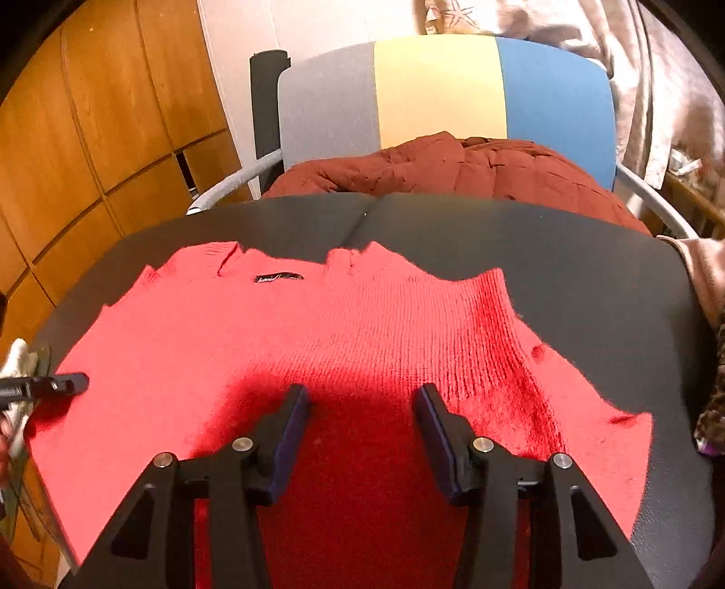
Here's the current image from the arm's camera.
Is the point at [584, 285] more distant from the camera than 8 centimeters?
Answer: yes
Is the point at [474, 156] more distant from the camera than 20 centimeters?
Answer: yes
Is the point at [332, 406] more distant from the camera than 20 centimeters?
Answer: no
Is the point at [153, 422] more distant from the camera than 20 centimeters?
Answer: no
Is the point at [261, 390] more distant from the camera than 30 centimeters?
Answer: no
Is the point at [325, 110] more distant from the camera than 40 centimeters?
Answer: yes
